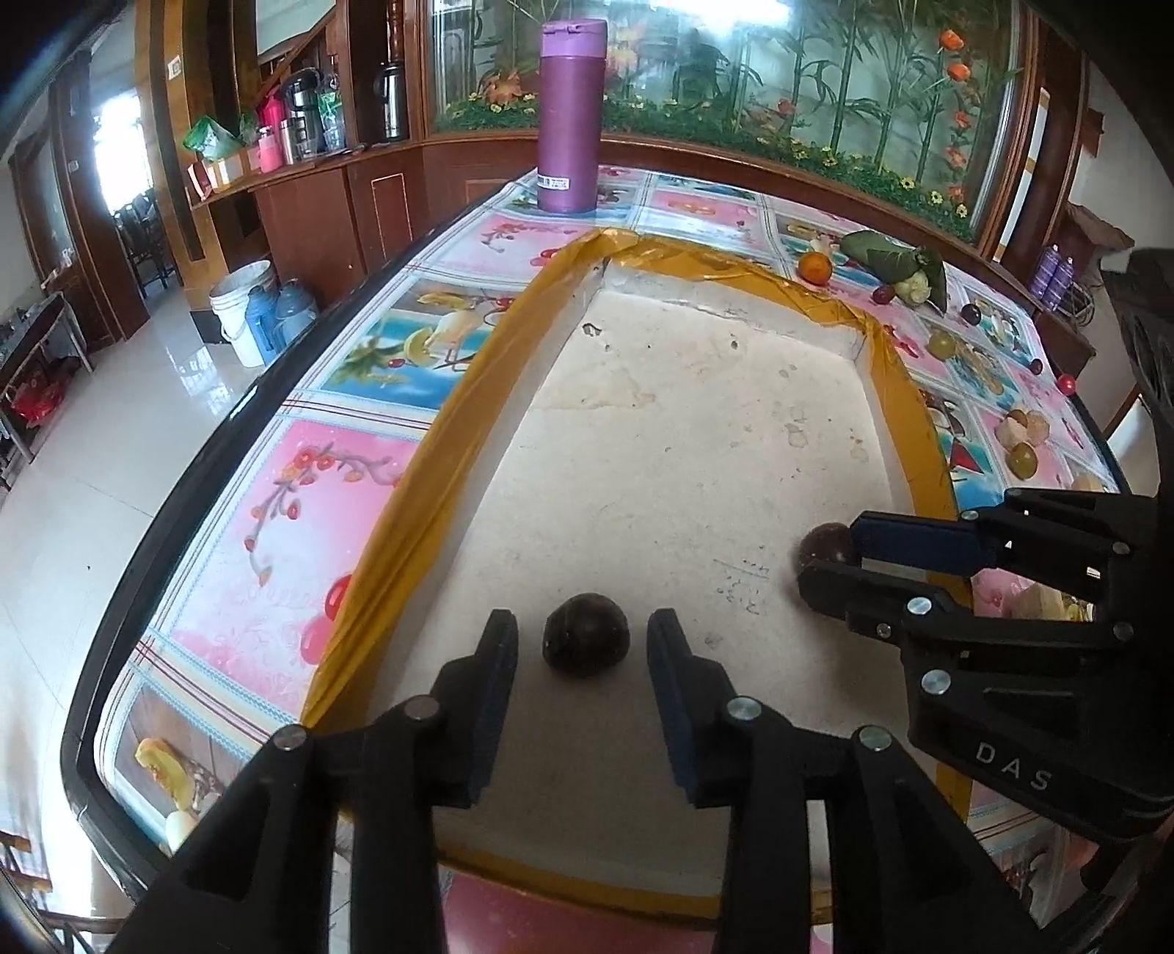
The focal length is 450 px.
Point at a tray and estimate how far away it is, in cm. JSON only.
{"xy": [470, 470], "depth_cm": 15.3}
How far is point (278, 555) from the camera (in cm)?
15.2
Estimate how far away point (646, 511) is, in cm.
17.0
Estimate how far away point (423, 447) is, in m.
0.12
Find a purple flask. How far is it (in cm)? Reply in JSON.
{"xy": [571, 118], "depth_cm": 30.6}
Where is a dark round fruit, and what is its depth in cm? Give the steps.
Pixel: (585, 644)
Endpoints: (550, 667), (620, 608)
Span in the image = √((620 - 550)² + (667 - 608)²) = 92 px
Physical span ≈ 2.6 cm
Depth = focal length × physical span / span in the image = 450 × 2.6 / 92 = 12.7 cm
